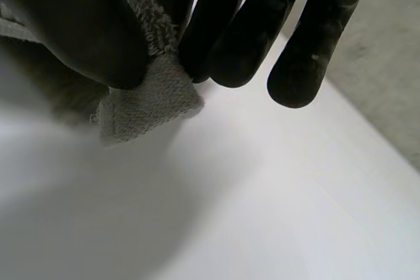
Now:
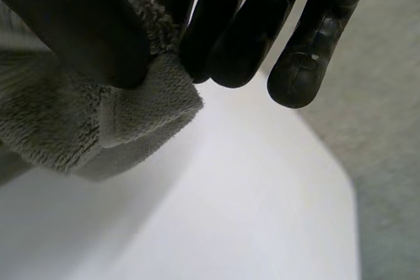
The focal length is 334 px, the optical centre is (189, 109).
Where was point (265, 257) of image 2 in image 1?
out of view
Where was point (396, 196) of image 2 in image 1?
out of view
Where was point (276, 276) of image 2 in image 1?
out of view
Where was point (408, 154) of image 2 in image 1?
out of view
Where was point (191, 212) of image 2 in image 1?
out of view
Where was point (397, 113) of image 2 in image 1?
out of view
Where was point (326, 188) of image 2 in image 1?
out of view
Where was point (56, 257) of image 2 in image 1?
out of view
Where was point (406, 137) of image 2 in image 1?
out of view
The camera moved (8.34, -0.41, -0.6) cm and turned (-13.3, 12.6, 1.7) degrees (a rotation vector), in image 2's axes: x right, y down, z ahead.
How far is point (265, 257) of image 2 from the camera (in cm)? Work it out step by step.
In image 1: out of view, so can't triangulate
Depth: about 31.0 cm
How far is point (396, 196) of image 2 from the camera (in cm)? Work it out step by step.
In image 1: out of view, so can't triangulate
Depth: about 60.8 cm
